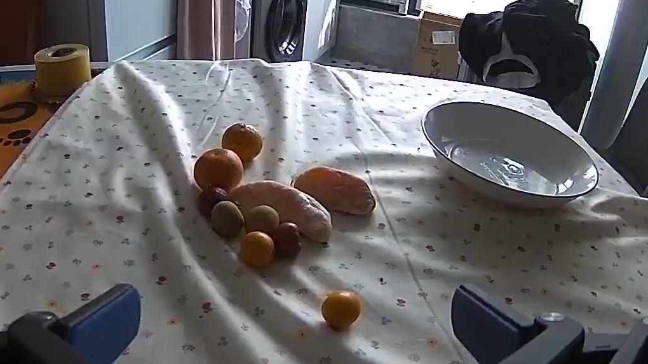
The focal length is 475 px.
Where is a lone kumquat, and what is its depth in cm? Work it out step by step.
Location: (342, 307)
Edge pixels: (341, 290), (341, 331)
Size in pixels = 331 - 290 = 41 px
Actual size ~ 2.7 cm
Distance = focal length * actual size / size in pixels = 475 * 2.7 / 41 = 31.3 cm
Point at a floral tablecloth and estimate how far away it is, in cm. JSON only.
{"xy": [431, 258], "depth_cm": 36.7}
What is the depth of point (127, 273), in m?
0.323
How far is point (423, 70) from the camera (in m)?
2.629
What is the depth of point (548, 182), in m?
0.478
